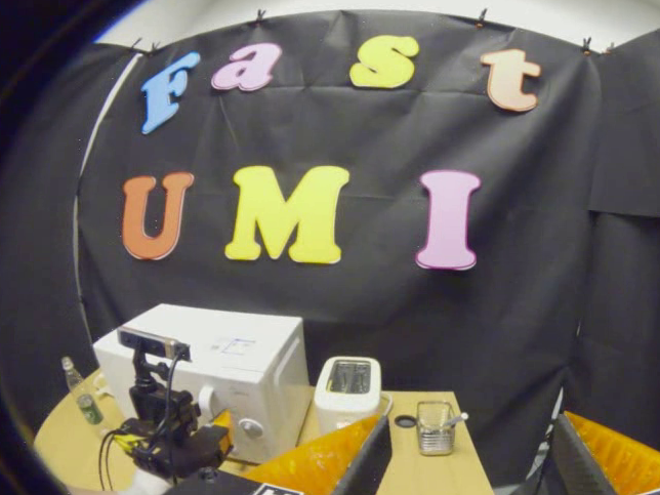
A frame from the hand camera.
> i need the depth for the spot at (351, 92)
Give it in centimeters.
94.0 cm
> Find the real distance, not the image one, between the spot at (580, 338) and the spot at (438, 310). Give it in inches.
18.7 in
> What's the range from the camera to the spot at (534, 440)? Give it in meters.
0.830 m
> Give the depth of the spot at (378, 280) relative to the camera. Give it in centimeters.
92.4 cm
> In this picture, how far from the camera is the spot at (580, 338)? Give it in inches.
28.8 in
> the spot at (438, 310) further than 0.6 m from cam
Yep
